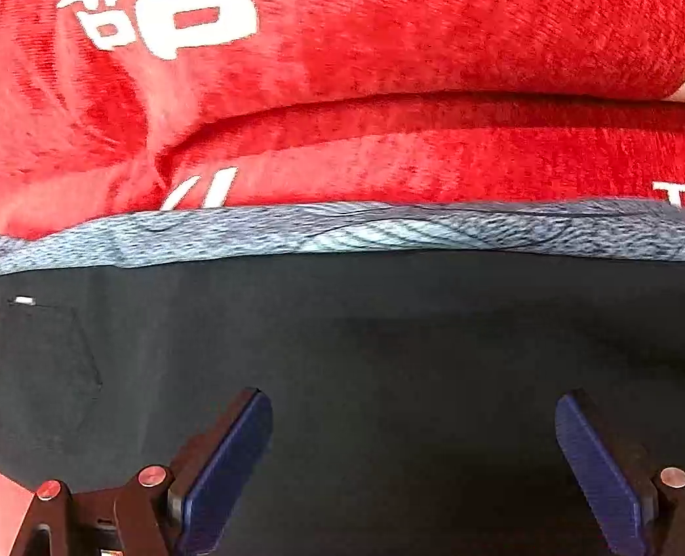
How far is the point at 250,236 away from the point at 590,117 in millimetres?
219

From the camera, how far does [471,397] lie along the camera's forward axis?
0.161 metres

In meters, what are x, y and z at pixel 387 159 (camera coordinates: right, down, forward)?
(0.026, -0.073, 0.240)

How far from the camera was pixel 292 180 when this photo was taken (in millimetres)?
258

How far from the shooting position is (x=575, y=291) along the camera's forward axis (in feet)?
0.534

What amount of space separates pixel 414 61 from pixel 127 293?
0.229 meters

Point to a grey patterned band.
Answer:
(344, 232)

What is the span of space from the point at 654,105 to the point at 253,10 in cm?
25.8

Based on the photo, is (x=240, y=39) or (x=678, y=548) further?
(x=240, y=39)

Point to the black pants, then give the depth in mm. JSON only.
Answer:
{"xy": [410, 359], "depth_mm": 178}

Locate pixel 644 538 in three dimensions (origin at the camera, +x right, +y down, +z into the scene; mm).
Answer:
(52, 49, 47)

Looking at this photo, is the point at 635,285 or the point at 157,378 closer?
the point at 635,285

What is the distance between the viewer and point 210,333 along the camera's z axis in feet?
0.728

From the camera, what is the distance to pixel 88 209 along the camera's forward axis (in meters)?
0.309

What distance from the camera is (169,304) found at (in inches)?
9.36

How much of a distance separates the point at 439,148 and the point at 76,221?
31.2cm

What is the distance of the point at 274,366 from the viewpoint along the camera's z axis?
0.198 m

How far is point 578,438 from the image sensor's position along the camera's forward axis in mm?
83

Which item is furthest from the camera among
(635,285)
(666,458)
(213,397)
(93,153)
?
(93,153)

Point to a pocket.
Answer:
[42, 359]
